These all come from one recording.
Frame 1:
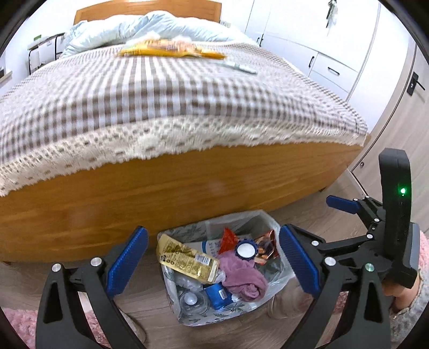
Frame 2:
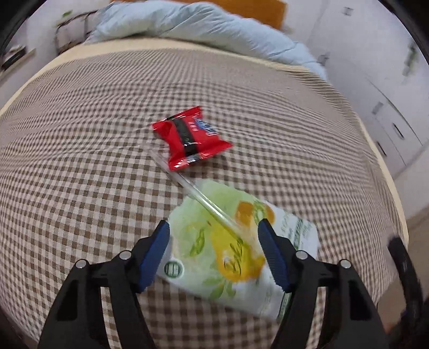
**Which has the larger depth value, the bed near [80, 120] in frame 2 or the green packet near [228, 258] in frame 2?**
The bed.

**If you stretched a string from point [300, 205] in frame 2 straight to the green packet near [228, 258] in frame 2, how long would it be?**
4.8 in.

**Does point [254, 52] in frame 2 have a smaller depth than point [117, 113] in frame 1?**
No.

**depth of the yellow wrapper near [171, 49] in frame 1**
8.3 in.

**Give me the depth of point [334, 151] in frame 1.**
14.1 in.

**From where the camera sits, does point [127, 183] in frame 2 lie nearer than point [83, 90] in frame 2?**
Yes.

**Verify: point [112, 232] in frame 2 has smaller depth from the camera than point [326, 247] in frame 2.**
Yes.

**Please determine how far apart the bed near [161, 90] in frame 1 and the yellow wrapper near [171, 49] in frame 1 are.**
6.1 in.

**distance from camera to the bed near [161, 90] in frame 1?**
5.5 in.

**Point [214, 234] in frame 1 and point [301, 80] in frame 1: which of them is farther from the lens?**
Point [301, 80] in frame 1.

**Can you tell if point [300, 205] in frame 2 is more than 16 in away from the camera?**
No.

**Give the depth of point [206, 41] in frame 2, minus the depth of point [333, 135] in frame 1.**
9.8 in.

